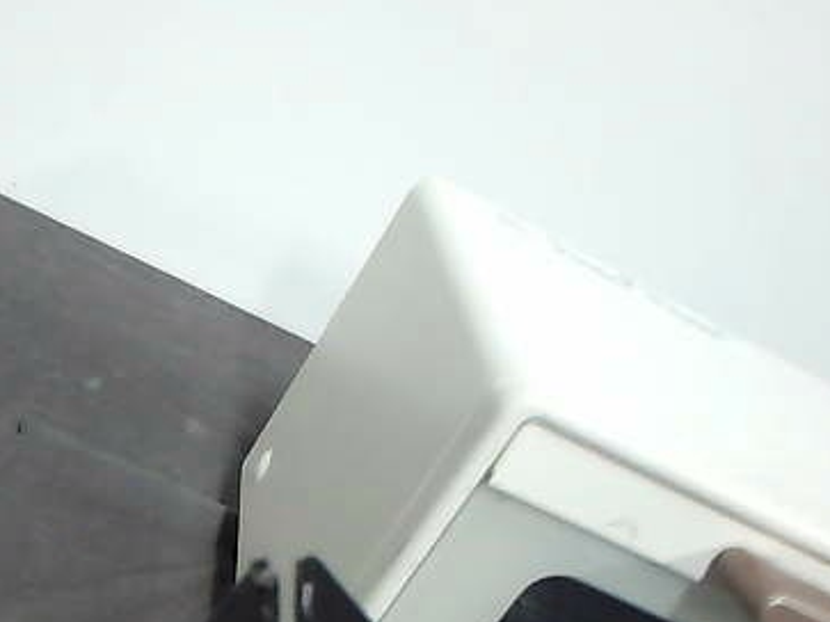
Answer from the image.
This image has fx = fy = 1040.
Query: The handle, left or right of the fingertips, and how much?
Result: right by 0.134 metres
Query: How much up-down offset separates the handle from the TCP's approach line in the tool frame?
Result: down by 0.093 metres
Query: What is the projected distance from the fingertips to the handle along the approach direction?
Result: 0.123 metres
